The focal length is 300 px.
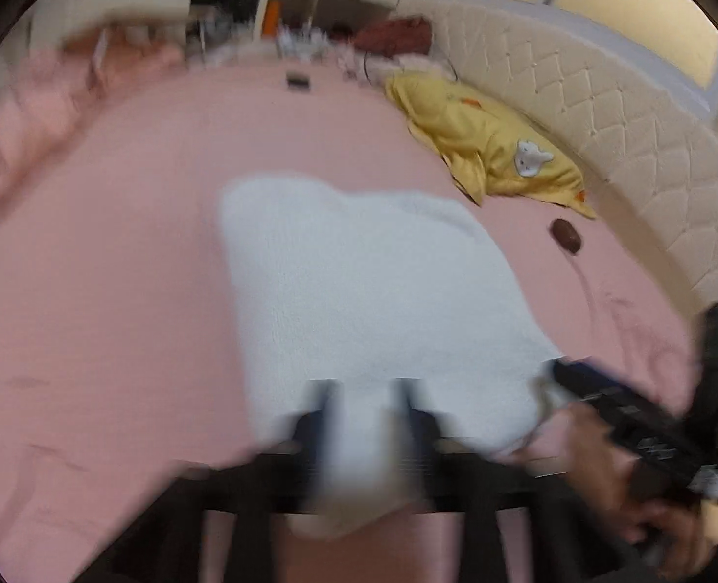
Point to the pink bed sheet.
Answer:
(96,273)

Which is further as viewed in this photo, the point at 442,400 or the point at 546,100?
the point at 546,100

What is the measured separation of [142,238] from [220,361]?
16.7cm

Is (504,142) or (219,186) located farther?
(504,142)

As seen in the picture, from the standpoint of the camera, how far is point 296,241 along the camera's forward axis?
0.188 m

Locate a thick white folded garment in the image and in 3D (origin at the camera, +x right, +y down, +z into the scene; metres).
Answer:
(365,282), at (0.004, -0.005, 0.178)

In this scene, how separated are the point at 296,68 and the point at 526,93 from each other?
30.43 inches

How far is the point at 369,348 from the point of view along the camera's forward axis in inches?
5.75

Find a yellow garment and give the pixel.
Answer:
[492, 141]

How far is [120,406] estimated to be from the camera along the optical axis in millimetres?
149

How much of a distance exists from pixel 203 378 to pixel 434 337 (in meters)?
0.154

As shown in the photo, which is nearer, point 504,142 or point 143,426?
point 143,426

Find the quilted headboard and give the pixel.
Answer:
[634,150]

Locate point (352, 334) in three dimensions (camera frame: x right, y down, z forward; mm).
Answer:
(-3, 21, 149)

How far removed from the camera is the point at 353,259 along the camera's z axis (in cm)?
18.7

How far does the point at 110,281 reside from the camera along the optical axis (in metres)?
0.205

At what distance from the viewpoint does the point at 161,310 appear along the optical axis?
0.669 feet

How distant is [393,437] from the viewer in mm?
118

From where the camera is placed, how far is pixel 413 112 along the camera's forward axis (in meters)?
0.610

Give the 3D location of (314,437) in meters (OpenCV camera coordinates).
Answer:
(-0.013, 0.041, 0.078)

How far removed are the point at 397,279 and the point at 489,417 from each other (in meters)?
0.100
